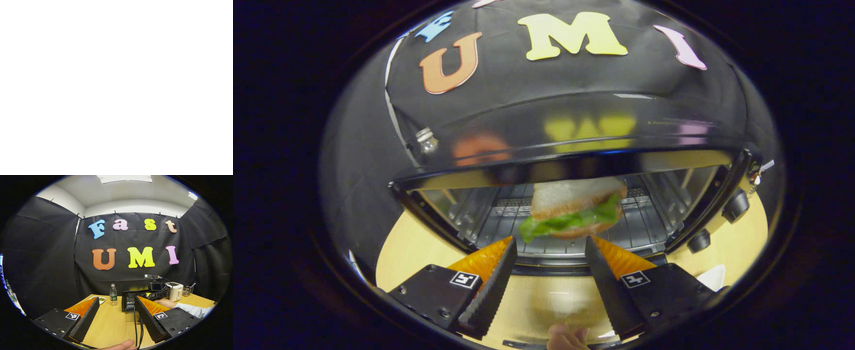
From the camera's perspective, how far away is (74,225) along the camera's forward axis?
2.835 ft

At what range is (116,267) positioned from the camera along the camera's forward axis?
0.89 meters

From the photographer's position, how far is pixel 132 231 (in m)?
0.96

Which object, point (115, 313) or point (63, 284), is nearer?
point (115, 313)

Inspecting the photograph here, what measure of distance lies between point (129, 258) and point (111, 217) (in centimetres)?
77.0

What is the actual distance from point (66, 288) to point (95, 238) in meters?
0.80

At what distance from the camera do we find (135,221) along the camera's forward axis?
3.178ft

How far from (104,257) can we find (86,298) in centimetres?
56.1

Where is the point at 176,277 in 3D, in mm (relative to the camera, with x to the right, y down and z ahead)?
(770, 214, 763)

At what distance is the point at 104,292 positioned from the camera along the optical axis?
0.86m

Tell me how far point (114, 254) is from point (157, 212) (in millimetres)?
1272

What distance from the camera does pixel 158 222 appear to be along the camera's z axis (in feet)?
3.06

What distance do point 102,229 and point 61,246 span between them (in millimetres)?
590

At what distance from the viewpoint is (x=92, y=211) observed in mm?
1469

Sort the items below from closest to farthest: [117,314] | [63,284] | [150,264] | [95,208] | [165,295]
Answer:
[165,295]
[117,314]
[63,284]
[150,264]
[95,208]

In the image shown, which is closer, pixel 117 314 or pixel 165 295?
pixel 165 295

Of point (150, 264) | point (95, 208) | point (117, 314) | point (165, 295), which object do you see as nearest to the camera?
point (165, 295)

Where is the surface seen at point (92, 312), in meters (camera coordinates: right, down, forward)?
(-0.038, 0.089, 0.095)

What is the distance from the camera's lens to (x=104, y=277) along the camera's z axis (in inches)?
34.71

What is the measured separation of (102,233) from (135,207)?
0.99 metres

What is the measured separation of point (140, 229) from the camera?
954 millimetres

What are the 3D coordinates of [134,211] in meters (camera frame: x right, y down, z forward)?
(0.324, -1.032, 1.081)
